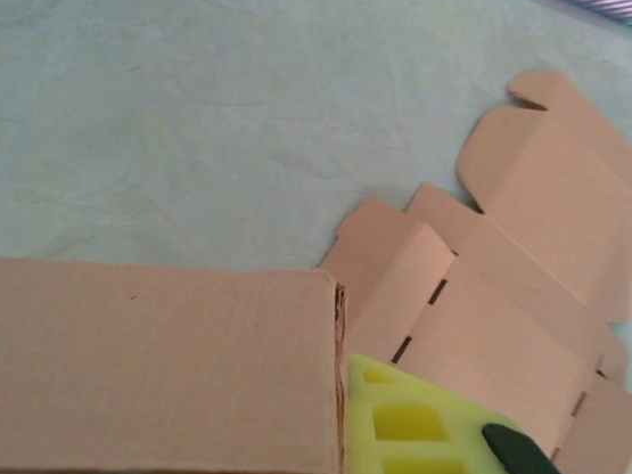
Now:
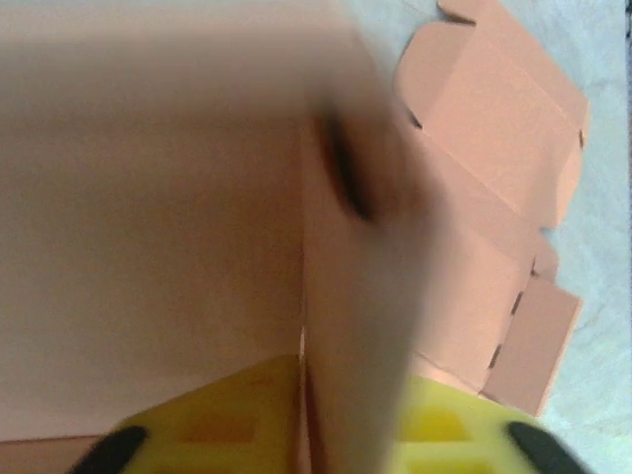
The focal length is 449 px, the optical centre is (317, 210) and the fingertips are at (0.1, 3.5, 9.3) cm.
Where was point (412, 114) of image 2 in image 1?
[474, 199]
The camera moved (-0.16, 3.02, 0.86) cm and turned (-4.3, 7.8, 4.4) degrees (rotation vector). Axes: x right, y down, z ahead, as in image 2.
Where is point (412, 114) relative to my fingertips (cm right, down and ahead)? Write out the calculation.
In image 1: (474, 199)
Lens distortion: small
With the camera's turn undone = (474, 199) rotated by (4.3, -7.8, -4.4) degrees = (406, 157)
Parallax in y = 157 - 114 = 43 px
Pixels from centre = 157 - 210 = -53 px
Depth = (focal length * move down - pixels from centre * move ahead) / parallax = (449 * 3.02 - (-53) * 0.86) / 43 = (1355.98 - (-45.58)) / 43 = 1401.56 / 43 = 32.6 cm
Right of the camera = (x - centre x) * depth / focal length = (412 - 317) * 32.6 / 449 = 6.9 cm
Down from the camera = (y - centre y) * depth / focal length = (114 - 210) * 32.6 / 449 = -7.0 cm
From the fingertips = (right, down, depth) - fingertips = (6.9, -7.0, 32.6) - (0.1, 3.5, 9.3) = (6.8, -10.5, 23.3) cm
Would the fingertips close on that exact spot? no
